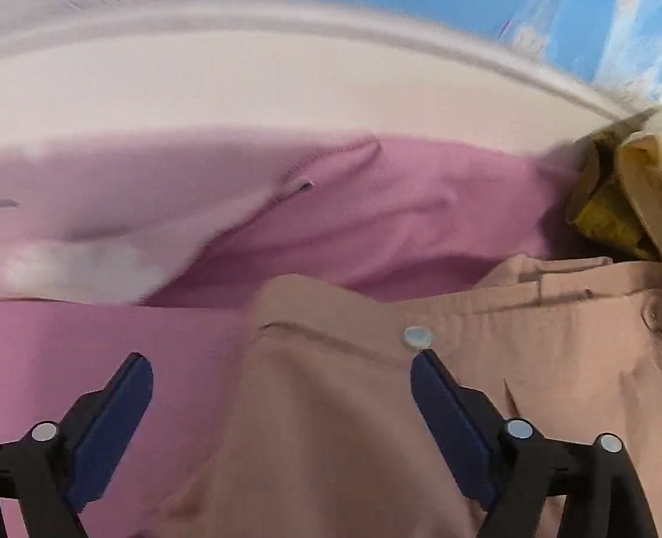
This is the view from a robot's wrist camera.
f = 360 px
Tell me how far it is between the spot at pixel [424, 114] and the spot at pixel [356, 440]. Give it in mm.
~214 millimeters
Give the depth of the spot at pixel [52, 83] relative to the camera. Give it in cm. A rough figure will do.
~16 centimeters
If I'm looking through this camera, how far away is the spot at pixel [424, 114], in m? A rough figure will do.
~0.24 meters
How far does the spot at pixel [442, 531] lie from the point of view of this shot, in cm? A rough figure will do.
~13 centimeters
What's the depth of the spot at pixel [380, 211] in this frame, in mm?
~260 millimeters
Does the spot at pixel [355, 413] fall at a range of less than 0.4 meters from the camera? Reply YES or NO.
YES
